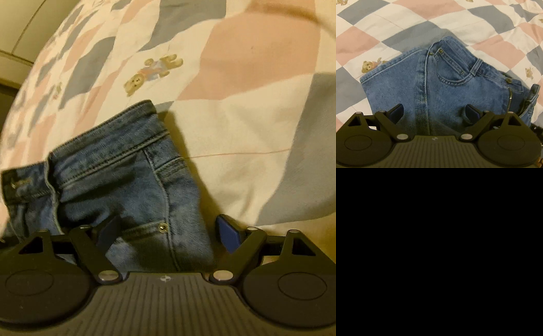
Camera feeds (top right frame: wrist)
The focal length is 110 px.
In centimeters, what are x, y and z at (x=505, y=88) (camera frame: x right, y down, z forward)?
(12.6, 1.0, 18.1)

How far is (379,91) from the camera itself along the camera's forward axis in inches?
8.53

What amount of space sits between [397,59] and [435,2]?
0.219m

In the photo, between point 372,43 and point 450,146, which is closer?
point 450,146

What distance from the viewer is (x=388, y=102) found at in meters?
0.215

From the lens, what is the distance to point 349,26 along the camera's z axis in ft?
0.731

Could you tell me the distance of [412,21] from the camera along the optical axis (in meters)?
0.256

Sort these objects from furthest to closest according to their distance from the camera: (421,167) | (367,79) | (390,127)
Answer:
(367,79)
(390,127)
(421,167)

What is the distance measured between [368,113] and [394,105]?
2.84 inches

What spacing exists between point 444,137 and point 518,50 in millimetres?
403

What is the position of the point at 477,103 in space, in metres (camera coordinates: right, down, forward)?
(0.066, 0.034, 0.182)

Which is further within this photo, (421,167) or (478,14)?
(478,14)

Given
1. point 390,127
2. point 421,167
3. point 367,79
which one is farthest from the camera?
point 367,79

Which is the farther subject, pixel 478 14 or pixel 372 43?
pixel 478 14

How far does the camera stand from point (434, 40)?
25.6cm

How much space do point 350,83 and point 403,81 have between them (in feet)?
0.487

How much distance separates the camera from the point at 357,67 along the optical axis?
22.2 centimetres

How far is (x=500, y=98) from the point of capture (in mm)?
176

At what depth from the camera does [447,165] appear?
42mm

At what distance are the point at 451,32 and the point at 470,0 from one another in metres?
0.189

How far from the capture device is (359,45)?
0.228 metres

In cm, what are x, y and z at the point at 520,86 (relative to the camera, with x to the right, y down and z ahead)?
(16.8, 0.6, 18.4)

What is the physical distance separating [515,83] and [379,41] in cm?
34.0
